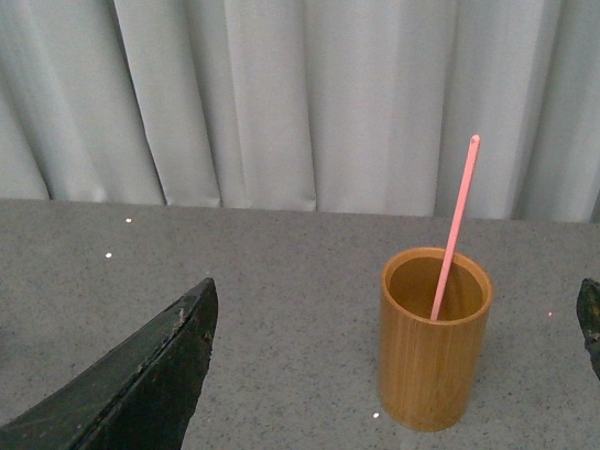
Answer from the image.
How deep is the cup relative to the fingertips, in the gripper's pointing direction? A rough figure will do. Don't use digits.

Thirteen centimetres.

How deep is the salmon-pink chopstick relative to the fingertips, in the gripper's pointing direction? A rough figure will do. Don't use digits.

Twenty-three centimetres.

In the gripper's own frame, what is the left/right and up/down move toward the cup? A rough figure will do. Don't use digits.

Right five centimetres and down nineteen centimetres.

